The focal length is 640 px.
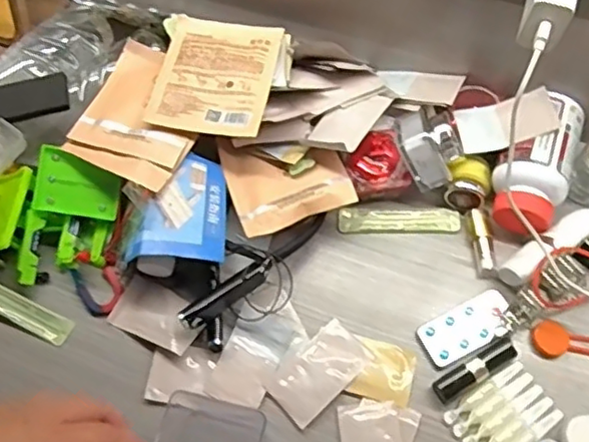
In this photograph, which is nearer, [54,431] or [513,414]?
[54,431]

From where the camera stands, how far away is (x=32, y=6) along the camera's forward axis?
72.7 cm

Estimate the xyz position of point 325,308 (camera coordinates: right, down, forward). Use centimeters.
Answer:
(2.8, 7.9, 59.6)

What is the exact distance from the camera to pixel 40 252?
0.604 metres

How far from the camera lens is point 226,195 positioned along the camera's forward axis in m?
0.592

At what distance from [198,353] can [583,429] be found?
32.2 centimetres

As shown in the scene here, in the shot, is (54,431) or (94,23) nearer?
(54,431)

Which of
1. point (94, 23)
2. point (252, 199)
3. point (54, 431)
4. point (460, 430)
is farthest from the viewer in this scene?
point (94, 23)

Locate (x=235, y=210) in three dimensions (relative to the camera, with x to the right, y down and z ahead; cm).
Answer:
(-5.3, -1.0, 58.3)

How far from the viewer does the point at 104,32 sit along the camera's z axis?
69.4 cm

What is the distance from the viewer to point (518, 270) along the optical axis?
22.02 inches

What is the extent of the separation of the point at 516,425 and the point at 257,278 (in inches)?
9.67

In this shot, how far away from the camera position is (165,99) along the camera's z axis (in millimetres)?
586

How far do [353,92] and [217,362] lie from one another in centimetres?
27.4

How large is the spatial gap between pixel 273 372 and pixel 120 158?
232mm

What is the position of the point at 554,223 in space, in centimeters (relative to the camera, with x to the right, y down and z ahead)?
(23.4, 0.1, 57.9)

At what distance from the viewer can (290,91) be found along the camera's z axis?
1.985 ft

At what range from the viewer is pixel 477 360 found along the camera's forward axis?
0.545 m

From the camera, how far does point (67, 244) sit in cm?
58.7

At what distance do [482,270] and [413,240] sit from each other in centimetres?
6.7

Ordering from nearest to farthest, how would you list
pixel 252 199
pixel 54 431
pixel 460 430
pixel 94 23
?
pixel 54 431 < pixel 460 430 < pixel 252 199 < pixel 94 23

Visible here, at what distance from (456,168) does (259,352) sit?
24.4 centimetres
